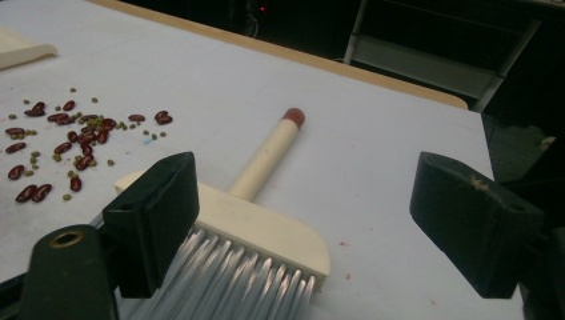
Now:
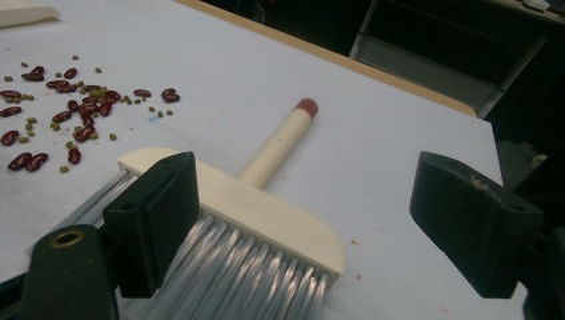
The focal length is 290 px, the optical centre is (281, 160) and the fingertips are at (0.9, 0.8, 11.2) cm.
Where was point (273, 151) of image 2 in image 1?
[261, 163]
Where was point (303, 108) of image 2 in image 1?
[289, 118]
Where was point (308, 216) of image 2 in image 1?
[295, 223]
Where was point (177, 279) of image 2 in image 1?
[176, 287]
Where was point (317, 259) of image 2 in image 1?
[305, 263]
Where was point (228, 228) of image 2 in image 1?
[219, 240]
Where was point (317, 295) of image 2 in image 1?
[305, 296]
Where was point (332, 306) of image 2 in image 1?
[322, 306]
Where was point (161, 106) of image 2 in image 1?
[155, 128]
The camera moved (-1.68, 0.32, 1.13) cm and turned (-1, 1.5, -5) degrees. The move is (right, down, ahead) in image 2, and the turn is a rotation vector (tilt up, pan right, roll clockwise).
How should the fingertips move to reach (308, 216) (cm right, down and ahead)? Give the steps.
In image 1: (295, 223)
Lens distortion: small
Without the rotation = (295, 223) rotated by (1, -1.5, 5) degrees = (282, 218)
Shift in x = 282 − 308 = -26 px
Pixels from centre = 282 − 281 = 1 px
Depth = (focal length × move right − pixels from centre × move ahead) / shift = (290 × (-1.68) − 1 × 1.13) / (-26) = (-487.2 − 1.13) / (-26) = -488.33 / (-26) = 18.8 cm
Right of the camera = (x − centre x) × depth / focal length = (308 − 281) × 18.8 / 290 = 1.8 cm
Down from the camera = (y − centre y) × depth / focal length = (216 − 160) × 18.8 / 290 = 3.6 cm
From the fingertips = (right, down, depth) − fingertips = (1.8, 3.6, 18.8) − (0.9, 0.8, 11.2) = (0.9, 2.8, 7.6) cm
If I closed now, would that point be between the fingertips? no
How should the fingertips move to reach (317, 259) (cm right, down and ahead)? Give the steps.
In image 1: (305, 263)
Lens distortion: small
Without the rotation = (305, 263) rotated by (1, -1.5, 5) degrees = (288, 259)
Shift in x = 288 − 317 = -29 px
Pixels from centre = 288 − 281 = 7 px
Depth = (focal length × move right − pixels from centre × move ahead) / shift = (290 × (-1.68) − 7 × 1.13) / (-29) = (-487.2 − 7.91) / (-29) = -495.11 / (-29) = 17.1 cm
Right of the camera = (x − centre x) × depth / focal length = (317 − 281) × 17.1 / 290 = 2.1 cm
Down from the camera = (y − centre y) × depth / focal length = (259 − 160) × 17.1 / 290 = 5.8 cm
From the fingertips = (right, down, depth) − fingertips = (2.1, 5.8, 17.1) − (0.9, 0.8, 11.2) = (1.2, 5.0, 5.9) cm
If I closed now, would that point be between the fingertips? no
